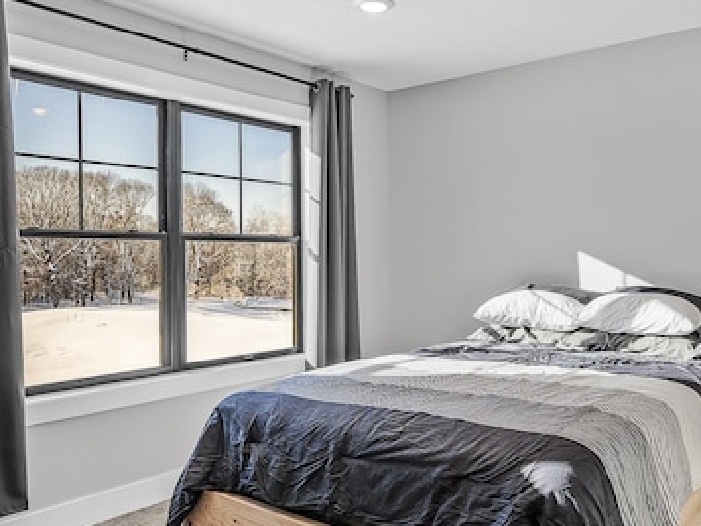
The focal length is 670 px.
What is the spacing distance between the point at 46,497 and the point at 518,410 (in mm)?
2157

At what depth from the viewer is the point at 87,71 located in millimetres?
3259

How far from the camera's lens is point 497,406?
219 cm

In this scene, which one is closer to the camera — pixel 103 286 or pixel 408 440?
pixel 408 440

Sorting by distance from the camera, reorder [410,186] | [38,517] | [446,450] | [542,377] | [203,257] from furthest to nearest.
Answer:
1. [410,186]
2. [203,257]
3. [38,517]
4. [542,377]
5. [446,450]

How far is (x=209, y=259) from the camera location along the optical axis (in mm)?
3876

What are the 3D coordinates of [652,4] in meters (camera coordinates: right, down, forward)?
(1.42, -1.21, 2.97)

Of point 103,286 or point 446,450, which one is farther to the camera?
point 103,286

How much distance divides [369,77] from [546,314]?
205 centimetres

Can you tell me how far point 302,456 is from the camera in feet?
7.37

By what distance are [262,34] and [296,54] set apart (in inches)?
14.5

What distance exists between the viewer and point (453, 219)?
4379 mm

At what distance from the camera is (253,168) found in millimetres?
4130

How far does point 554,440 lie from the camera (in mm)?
1821

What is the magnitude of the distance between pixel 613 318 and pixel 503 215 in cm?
119

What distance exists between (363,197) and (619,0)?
7.14ft

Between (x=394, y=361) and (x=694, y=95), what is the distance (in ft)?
6.73

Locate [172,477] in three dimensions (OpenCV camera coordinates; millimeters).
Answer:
(-881, 1088, 3587)

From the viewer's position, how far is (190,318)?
3783 millimetres

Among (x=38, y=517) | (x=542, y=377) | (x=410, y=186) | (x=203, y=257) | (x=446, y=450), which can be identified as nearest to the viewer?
(x=446, y=450)

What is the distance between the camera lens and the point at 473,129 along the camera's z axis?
4.26 meters

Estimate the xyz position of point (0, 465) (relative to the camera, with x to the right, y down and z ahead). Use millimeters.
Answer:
(-1362, 805, 2915)
